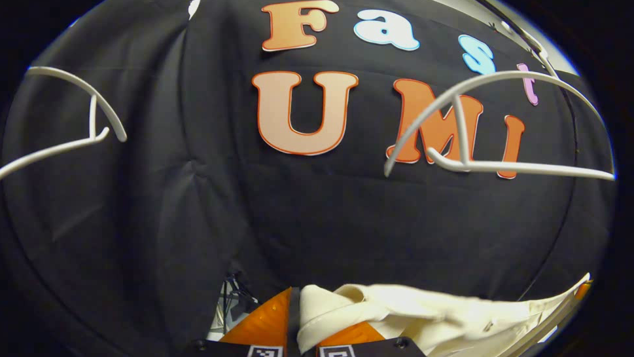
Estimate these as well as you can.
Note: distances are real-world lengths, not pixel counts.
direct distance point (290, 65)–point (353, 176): 467 mm.
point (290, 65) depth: 587 mm.
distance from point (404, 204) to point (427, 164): 181 mm.
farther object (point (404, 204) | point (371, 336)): Point (404, 204).
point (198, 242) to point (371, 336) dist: 734 mm.
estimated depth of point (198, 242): 632 mm.
